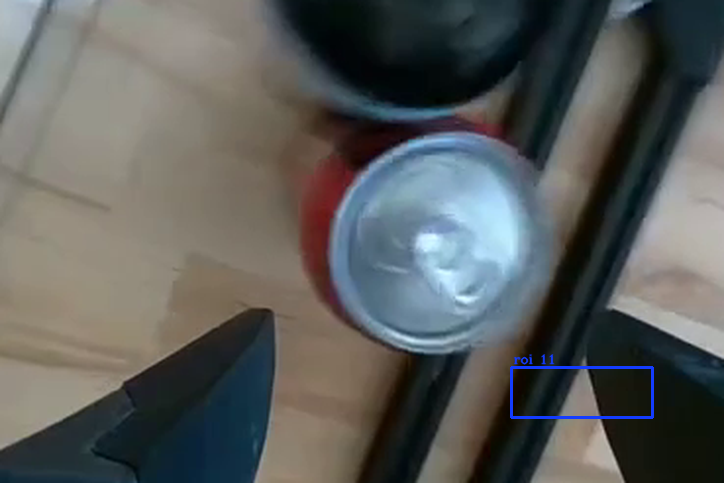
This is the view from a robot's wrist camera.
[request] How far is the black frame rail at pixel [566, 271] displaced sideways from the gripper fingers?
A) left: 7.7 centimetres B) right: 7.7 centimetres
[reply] B) right: 7.7 centimetres
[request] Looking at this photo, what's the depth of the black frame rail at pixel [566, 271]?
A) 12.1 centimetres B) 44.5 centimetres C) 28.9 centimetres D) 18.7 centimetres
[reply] C) 28.9 centimetres
